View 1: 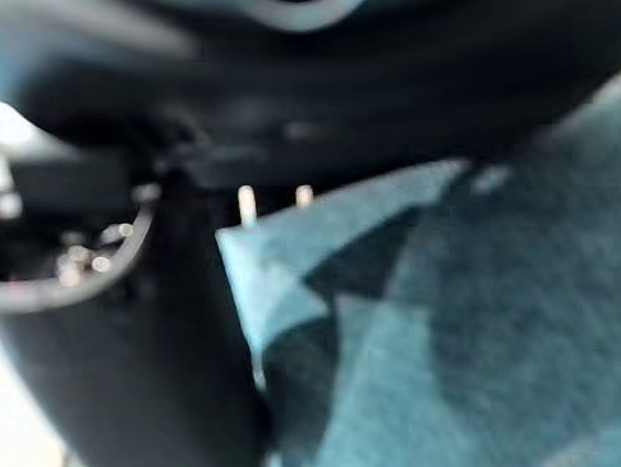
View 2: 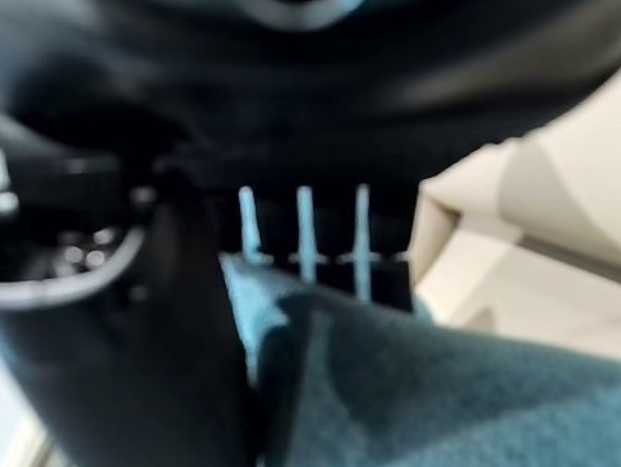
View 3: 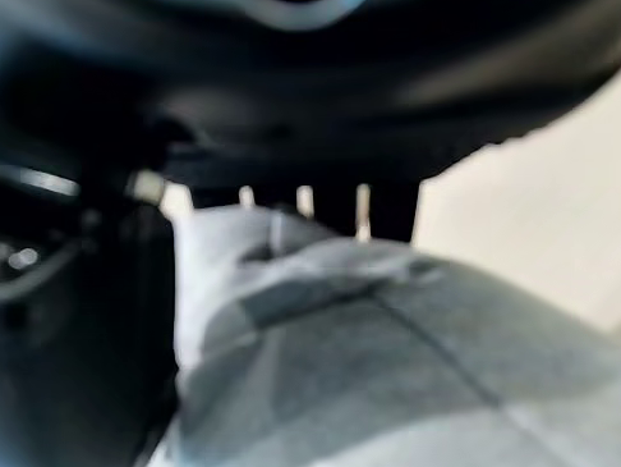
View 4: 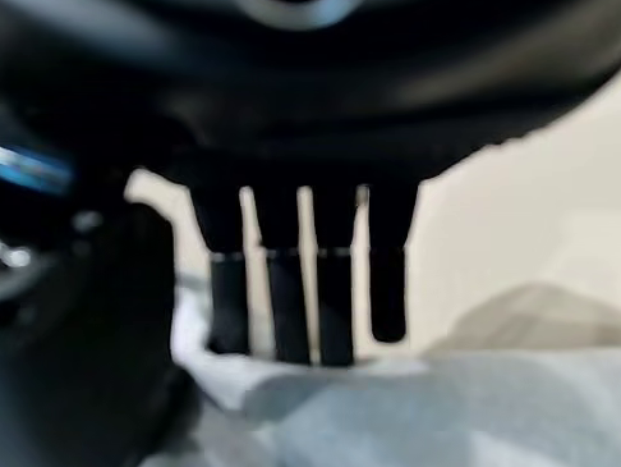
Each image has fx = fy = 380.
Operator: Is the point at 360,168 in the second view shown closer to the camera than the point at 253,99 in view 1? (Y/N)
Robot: N
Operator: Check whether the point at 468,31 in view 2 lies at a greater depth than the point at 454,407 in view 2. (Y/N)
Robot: N
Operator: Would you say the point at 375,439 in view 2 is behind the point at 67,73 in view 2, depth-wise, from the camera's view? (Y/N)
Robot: Y
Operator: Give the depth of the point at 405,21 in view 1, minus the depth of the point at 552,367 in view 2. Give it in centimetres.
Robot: -2.4 cm
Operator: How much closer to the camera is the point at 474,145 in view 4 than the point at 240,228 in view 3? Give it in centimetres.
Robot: 4.2 cm
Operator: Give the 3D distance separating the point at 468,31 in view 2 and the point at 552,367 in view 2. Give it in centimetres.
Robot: 6.2 cm
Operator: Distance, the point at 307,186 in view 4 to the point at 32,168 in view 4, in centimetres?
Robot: 5.6 cm
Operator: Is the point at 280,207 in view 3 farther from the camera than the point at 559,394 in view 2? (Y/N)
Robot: Y
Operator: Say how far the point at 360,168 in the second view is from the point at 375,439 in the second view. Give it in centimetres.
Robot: 5.4 cm
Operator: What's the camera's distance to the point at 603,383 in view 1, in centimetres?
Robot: 6.6 cm
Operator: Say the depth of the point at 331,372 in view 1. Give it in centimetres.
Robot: 7.8 cm
